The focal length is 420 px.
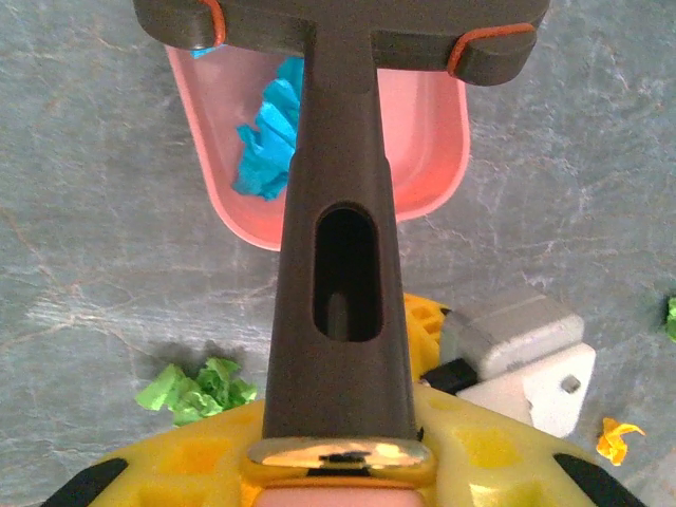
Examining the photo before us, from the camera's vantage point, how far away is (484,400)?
122 millimetres

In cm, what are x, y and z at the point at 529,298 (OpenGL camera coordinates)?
(6.7, -1.5, -14.0)

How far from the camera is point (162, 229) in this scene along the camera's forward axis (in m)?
0.21

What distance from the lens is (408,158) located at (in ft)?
0.81

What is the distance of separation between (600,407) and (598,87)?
0.32 meters

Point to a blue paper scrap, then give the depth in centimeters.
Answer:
[269, 148], 19.7 centimeters

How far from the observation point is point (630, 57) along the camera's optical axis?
0.27 m

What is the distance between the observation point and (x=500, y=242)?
0.967 ft

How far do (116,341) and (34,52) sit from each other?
0.14 meters

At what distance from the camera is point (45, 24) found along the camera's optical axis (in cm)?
17.0

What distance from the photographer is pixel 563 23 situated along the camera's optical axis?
9.80 inches

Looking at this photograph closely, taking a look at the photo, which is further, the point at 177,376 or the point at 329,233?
the point at 177,376

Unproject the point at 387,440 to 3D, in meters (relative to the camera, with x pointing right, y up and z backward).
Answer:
(0.008, -0.028, -0.063)

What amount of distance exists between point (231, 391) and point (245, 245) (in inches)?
3.46

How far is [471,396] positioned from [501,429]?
0.186ft

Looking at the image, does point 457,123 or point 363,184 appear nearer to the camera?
point 363,184

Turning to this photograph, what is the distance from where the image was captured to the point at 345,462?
0.06 meters

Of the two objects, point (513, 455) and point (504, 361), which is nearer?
point (513, 455)

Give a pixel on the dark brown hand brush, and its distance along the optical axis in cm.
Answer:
[338, 263], 8.3 cm
